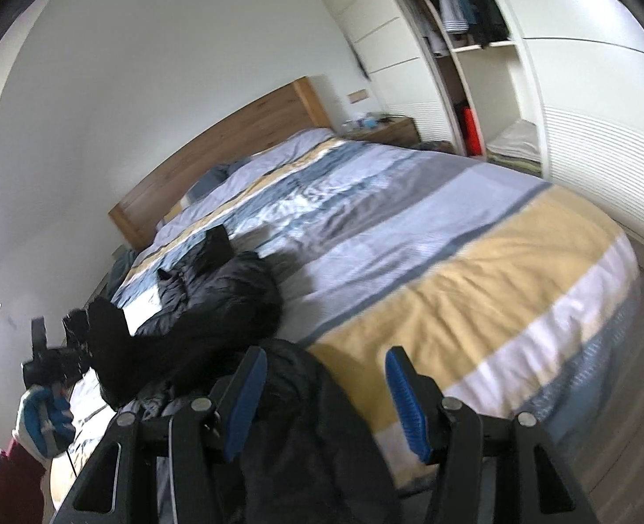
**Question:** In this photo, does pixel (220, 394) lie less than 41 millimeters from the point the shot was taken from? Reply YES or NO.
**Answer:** NO

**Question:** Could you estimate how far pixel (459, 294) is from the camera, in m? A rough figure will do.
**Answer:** 0.34 meters

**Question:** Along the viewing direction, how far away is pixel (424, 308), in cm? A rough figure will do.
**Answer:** 36 centimeters

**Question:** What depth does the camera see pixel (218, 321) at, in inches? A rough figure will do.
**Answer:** 16 inches

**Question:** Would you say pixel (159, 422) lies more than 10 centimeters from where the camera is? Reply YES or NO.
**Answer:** NO

